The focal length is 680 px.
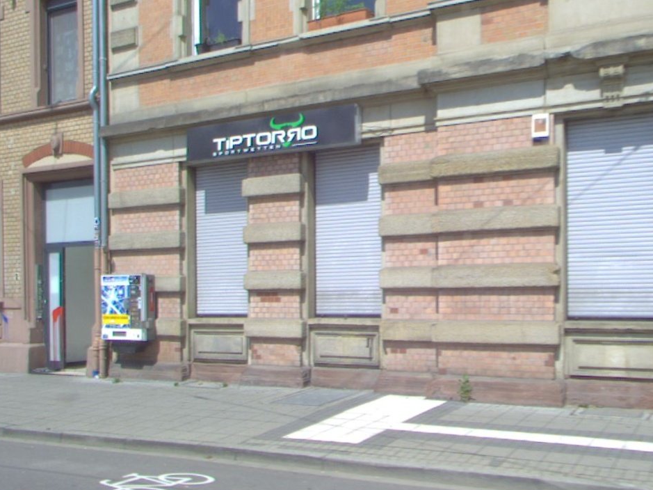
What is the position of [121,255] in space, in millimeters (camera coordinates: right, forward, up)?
(-3409, 12024, -183)

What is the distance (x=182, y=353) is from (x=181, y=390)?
1206 millimetres

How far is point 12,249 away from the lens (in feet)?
44.2

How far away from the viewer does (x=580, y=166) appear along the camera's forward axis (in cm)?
807

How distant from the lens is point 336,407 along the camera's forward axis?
8.26 meters

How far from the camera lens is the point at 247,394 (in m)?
9.48

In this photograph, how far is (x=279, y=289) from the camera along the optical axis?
10.1m

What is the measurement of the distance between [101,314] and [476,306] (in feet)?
22.0

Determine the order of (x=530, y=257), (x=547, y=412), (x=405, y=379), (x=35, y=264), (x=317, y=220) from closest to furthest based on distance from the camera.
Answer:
(x=547, y=412) < (x=530, y=257) < (x=405, y=379) < (x=317, y=220) < (x=35, y=264)

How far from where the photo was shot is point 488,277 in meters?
8.25

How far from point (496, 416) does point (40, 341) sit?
9190 mm

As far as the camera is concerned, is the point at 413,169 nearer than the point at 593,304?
No

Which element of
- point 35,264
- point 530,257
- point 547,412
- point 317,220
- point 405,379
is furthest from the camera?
point 35,264

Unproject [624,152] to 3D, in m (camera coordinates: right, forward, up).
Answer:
(3.53, 7.80, 1.06)

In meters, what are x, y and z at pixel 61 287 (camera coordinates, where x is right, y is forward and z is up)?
(-4.84, 13.29, -0.77)

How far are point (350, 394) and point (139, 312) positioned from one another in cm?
404

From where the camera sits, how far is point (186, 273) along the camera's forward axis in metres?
11.3

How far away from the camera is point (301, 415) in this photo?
7846 millimetres

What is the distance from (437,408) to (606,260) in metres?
2.65

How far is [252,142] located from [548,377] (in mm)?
5361

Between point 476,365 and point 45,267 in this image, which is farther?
point 45,267

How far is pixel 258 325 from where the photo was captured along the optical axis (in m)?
10.3

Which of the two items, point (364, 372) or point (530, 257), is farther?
point (364, 372)
